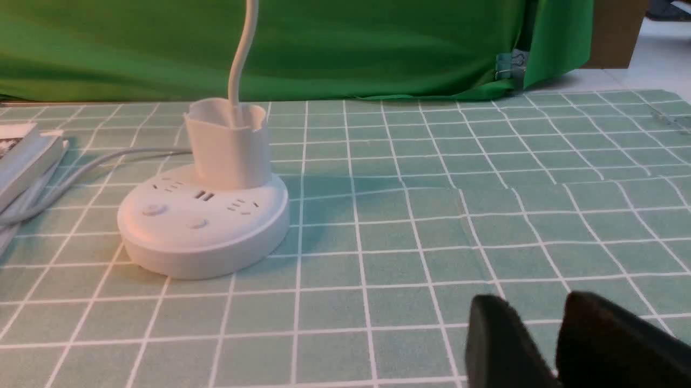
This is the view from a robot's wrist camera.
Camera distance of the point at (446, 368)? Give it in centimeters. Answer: 29.6 centimeters
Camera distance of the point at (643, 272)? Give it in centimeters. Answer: 36.2 centimeters
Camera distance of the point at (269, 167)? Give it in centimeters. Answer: 41.1 centimeters
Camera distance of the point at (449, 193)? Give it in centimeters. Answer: 45.2 centimeters
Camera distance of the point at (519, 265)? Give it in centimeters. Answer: 37.1 centimeters
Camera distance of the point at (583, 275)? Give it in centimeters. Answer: 36.1 centimeters
